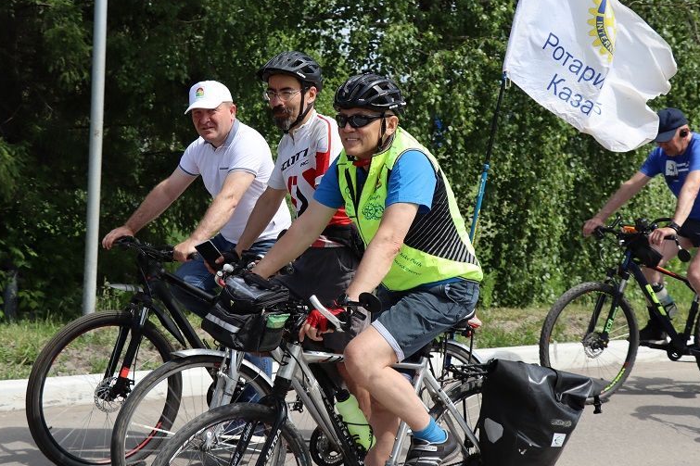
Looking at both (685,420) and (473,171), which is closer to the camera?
(685,420)

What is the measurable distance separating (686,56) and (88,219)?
7.37 m

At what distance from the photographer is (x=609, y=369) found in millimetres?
7069

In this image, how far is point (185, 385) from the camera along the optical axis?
4604 millimetres

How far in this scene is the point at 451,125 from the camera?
34.8 feet

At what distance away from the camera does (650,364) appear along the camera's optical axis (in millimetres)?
8020

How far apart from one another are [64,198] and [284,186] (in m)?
7.11

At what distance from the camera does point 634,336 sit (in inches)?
275

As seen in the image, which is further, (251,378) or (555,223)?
(555,223)

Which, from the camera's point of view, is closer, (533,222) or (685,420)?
(685,420)

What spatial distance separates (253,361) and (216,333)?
4.34ft

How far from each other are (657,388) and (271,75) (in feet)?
13.5

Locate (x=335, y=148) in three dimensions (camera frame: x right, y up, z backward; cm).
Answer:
(-8, 43, -485)

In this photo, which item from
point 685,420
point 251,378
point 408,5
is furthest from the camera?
point 408,5

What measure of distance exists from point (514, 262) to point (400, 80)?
2839mm

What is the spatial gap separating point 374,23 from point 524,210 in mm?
2874

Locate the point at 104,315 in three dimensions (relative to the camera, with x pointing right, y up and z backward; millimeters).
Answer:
(-1202, -404, -4681)

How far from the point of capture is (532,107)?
11.0 metres

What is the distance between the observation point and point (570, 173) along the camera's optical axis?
1161 cm

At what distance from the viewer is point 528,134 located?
11078mm

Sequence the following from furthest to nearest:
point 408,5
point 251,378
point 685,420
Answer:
point 408,5
point 685,420
point 251,378

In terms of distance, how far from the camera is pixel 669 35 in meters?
11.1

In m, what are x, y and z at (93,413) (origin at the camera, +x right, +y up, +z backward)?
(-1.35, -0.95, -5.02)
